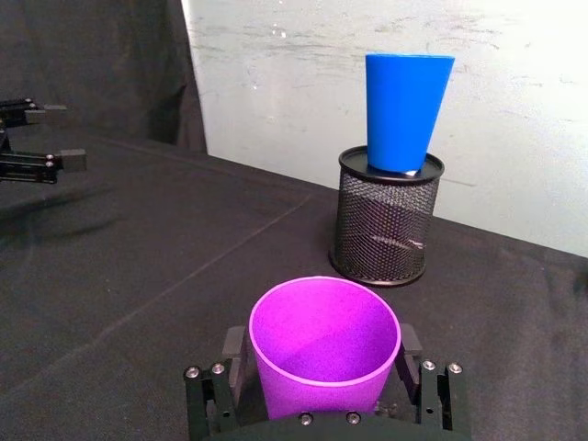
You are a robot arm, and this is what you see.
Give me the width of the blue cup seen at (x=407, y=84), please.
approximately 5.0cm
Looking at this picture, how long is the blue cup seen at (x=407, y=84)?
approximately 8.5cm
